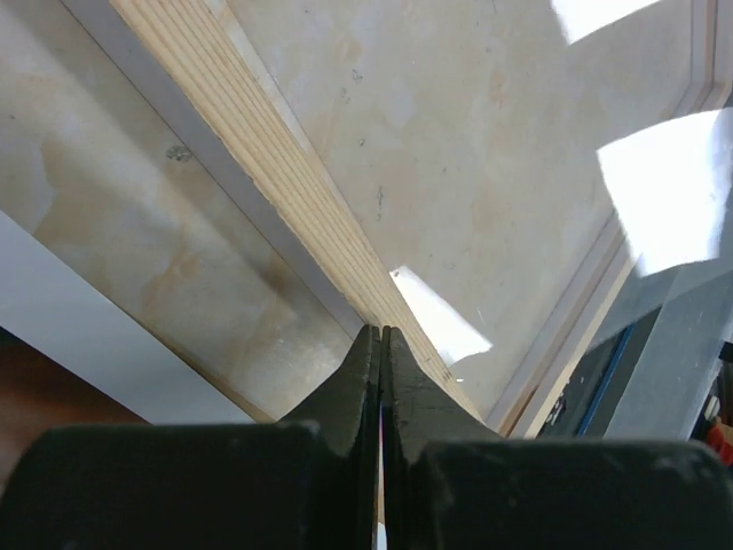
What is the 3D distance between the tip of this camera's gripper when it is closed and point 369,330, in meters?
0.01

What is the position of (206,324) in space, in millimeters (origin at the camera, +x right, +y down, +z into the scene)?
(-43, 13, 134)

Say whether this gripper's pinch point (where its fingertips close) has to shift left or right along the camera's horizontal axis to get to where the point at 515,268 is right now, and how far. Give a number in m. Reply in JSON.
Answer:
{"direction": "right", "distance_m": 0.069}

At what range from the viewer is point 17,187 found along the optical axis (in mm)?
97

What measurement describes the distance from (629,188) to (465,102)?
190mm

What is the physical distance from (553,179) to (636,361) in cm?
25.5

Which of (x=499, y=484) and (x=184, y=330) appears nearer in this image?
(x=499, y=484)

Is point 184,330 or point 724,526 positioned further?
point 184,330

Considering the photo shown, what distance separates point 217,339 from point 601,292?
0.24 meters

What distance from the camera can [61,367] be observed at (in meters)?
0.11

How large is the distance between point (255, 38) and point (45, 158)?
56 mm

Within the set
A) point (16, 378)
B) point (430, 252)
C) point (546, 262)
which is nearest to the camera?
point (16, 378)

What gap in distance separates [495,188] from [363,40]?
0.305ft

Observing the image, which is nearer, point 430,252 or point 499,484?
point 499,484

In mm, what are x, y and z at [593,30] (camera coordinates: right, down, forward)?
(110, -118, 234)

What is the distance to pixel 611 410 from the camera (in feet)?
1.33

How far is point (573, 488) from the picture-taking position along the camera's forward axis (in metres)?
0.03

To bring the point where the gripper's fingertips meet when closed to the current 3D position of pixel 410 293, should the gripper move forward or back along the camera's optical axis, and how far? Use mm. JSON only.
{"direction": "forward", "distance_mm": 42}

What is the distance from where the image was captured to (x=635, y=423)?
1.552 ft

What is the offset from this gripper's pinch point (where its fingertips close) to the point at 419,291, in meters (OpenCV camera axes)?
(0.016, -0.013, 0.045)

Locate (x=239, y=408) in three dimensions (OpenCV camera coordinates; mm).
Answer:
(-36, 38, 142)

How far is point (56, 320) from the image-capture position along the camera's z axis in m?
0.10

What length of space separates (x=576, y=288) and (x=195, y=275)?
0.776 ft

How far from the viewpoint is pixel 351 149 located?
0.15 metres

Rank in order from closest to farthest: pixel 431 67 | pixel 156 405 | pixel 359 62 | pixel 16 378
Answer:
pixel 16 378 → pixel 156 405 → pixel 359 62 → pixel 431 67

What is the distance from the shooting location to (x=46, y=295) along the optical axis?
10.1 centimetres

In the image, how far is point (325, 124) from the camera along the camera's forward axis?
143 millimetres
